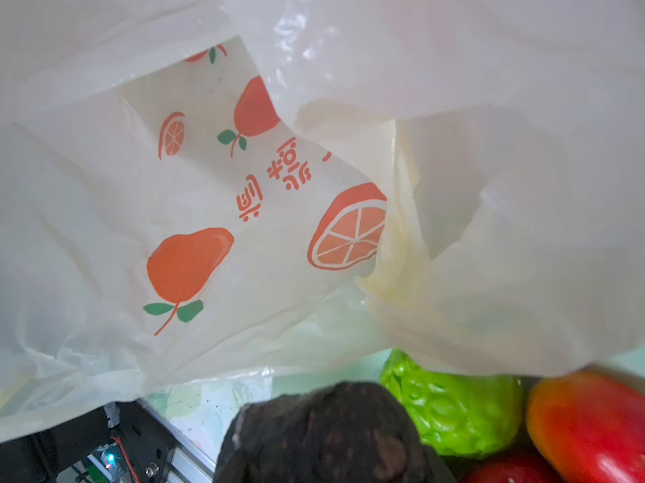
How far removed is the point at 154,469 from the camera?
358mm

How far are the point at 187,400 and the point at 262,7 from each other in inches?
13.30

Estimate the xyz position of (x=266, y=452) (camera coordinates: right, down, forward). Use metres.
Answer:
(-0.011, 0.041, 0.074)

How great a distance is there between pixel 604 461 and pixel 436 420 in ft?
0.208

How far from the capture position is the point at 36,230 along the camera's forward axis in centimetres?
18.3

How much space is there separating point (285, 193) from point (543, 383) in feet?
0.606

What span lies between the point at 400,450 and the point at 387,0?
92 mm

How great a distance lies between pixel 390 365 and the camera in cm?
19.1

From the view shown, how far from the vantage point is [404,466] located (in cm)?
7.1

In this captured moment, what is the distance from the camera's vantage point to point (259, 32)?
9.4 cm

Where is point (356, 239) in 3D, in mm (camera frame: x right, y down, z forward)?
(18, 0, 196)

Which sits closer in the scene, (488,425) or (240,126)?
(488,425)

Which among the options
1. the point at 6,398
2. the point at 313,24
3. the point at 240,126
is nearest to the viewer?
the point at 313,24

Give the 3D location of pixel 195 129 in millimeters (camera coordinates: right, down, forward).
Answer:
(-102, -83, 302)

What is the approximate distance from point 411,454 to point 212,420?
0.305 m

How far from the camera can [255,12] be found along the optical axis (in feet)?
0.303

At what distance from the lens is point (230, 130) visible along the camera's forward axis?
0.285 m

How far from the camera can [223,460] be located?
9.5 centimetres

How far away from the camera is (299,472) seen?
0.069m

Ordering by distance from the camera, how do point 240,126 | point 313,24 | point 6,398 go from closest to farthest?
point 313,24
point 6,398
point 240,126

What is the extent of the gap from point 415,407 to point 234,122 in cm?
22.3

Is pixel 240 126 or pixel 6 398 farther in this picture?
pixel 240 126
